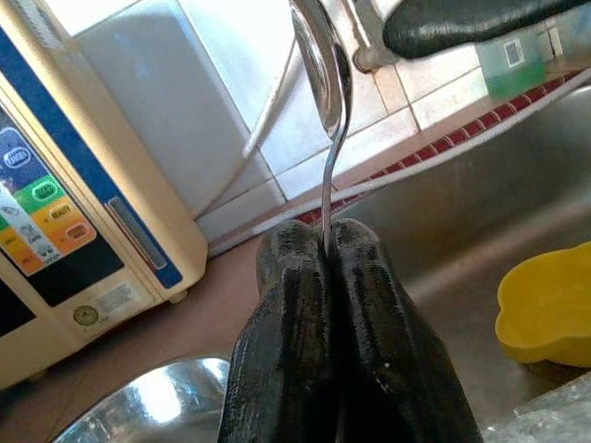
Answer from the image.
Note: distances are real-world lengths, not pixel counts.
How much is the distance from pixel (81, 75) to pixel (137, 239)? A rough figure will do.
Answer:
Around 0.14 metres.
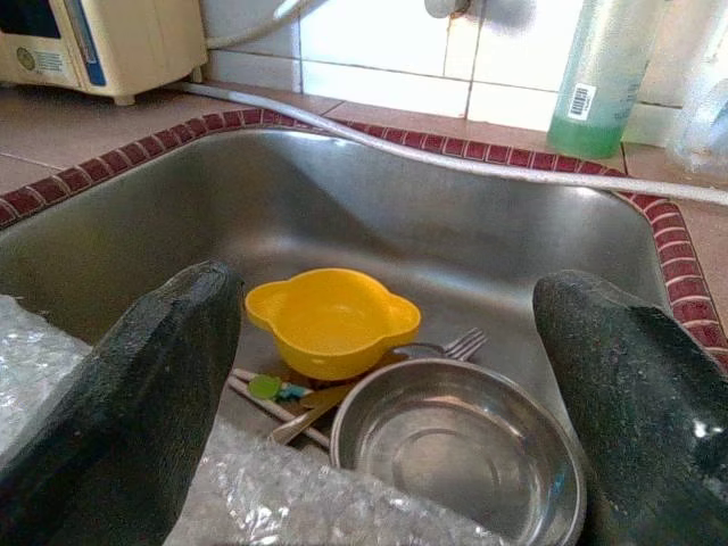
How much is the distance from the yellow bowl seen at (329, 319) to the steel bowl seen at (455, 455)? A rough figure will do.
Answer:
Around 0.16 metres.
